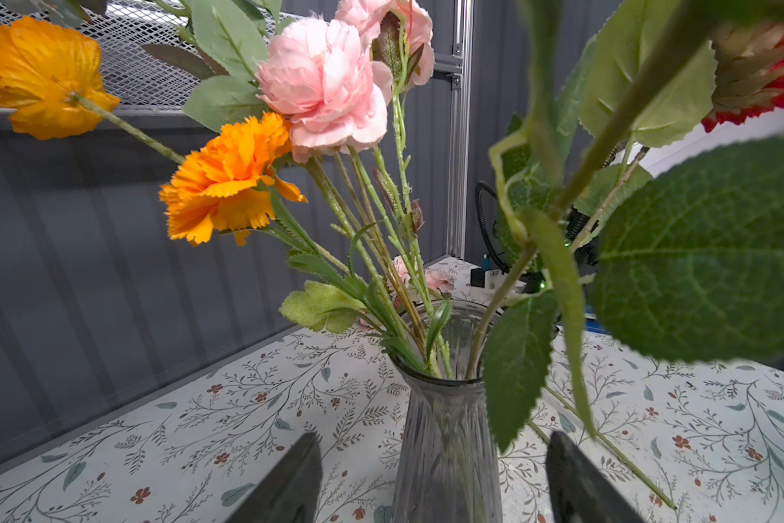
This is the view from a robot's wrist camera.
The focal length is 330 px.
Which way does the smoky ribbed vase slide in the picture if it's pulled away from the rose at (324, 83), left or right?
right
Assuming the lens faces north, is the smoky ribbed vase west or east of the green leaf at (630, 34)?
west
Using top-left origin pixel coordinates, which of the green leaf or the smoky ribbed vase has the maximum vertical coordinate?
the smoky ribbed vase
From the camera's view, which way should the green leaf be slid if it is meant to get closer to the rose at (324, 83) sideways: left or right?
left
